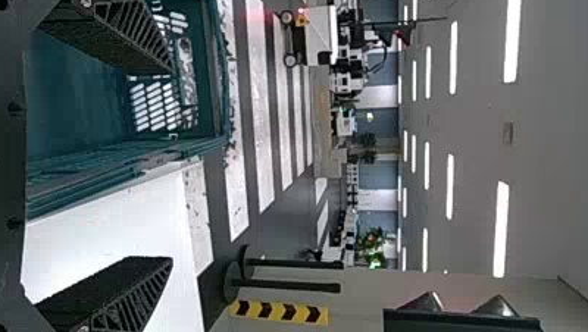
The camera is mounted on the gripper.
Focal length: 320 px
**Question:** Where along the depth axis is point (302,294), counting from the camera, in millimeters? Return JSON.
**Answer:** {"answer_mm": 2671}

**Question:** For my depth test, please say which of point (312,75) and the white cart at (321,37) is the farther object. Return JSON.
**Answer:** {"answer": "point (312,75)"}

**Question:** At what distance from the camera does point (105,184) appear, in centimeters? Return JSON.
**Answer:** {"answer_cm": 23.4}

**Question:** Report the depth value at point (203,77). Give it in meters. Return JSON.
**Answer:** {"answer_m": 0.415}

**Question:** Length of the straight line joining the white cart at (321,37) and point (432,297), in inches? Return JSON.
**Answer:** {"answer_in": 133.1}

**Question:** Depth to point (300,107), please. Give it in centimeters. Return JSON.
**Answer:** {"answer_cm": 542.7}

